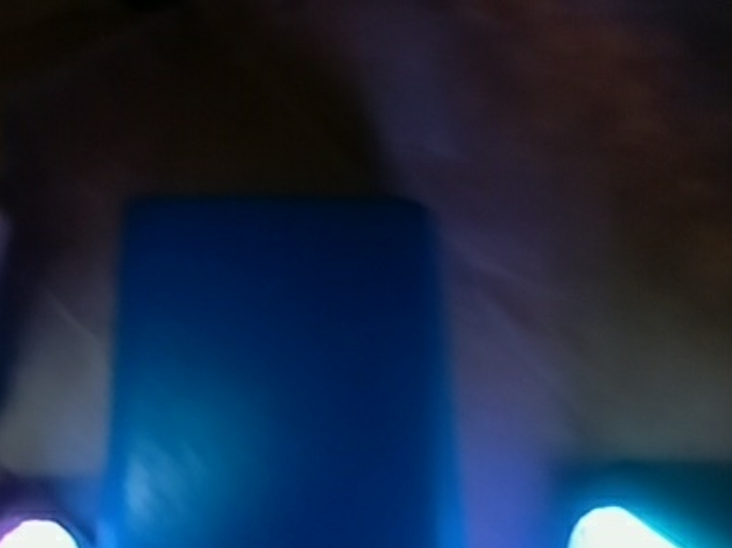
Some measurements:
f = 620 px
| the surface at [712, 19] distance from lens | 3.8 inches |
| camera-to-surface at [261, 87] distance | 3.4 inches |
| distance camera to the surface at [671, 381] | 3.2 inches |
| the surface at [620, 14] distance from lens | 3.7 inches |
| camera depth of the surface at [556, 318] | 3.2 inches |
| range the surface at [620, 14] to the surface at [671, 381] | 2.1 inches |
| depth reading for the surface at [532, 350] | 3.1 inches |
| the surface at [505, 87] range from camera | 3.5 inches |
